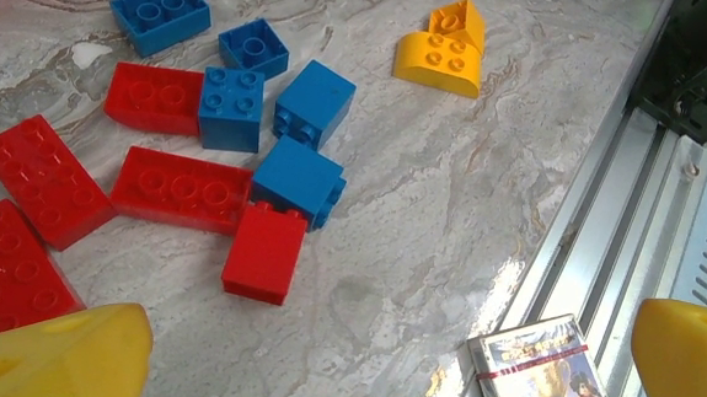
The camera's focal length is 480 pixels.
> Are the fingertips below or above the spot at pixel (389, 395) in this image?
Above
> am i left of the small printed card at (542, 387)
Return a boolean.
True
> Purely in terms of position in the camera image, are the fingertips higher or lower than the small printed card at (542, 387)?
Higher
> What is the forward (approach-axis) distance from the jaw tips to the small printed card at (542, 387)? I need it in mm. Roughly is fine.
100 millimetres
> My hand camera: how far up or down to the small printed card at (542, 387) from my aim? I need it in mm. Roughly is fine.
145 millimetres down
